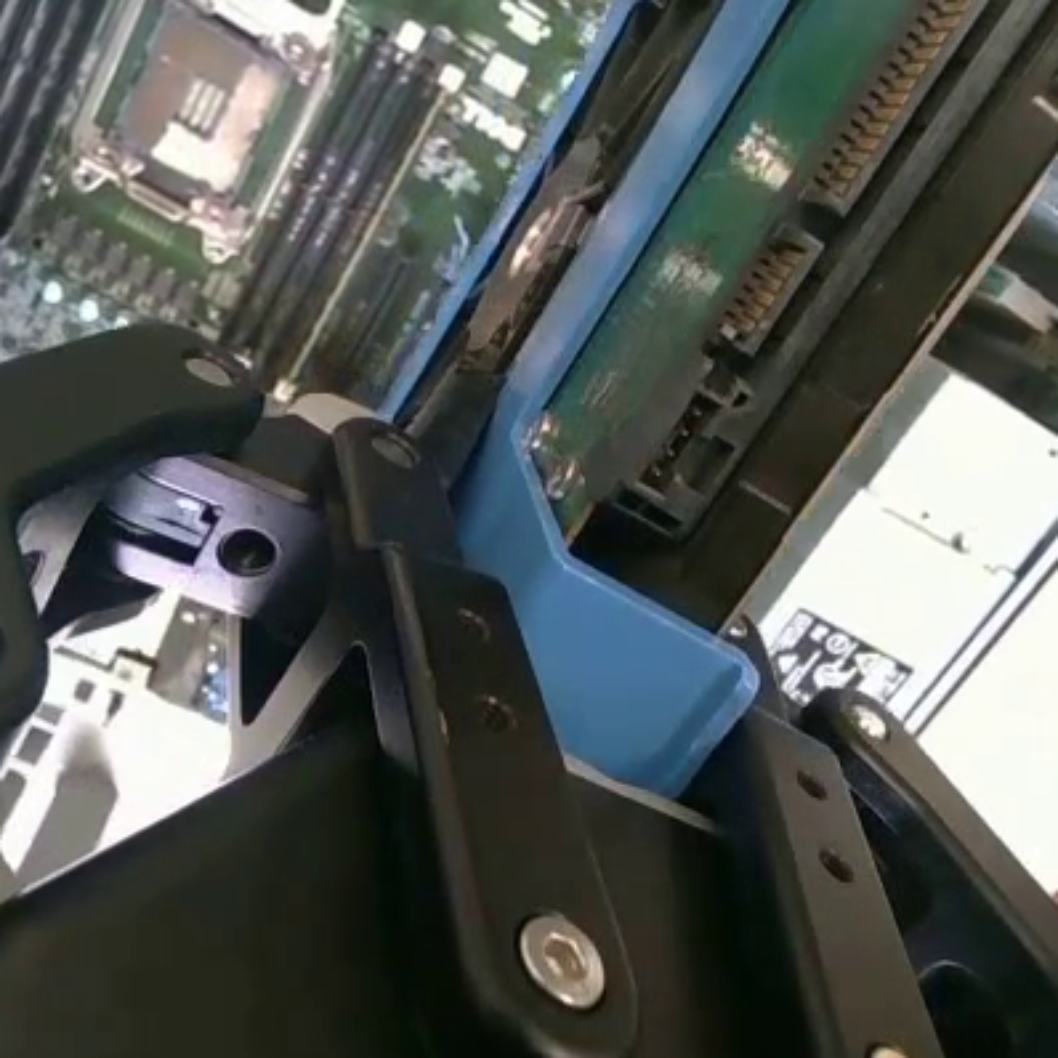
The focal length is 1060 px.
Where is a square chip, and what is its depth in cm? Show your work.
Location: (200, 102)
Edge pixels: (157, 187), (233, 31)
Span in the image = sqrt((233 - 157)^2 + (187 - 31)^2) = 174 px
Real span: about 6.7 cm
Depth = focal length * real span / span in the image = 1060 * 6.7 / 174 = 40.8 cm
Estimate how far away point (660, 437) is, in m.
0.12
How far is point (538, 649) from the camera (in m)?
0.11
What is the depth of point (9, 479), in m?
0.08
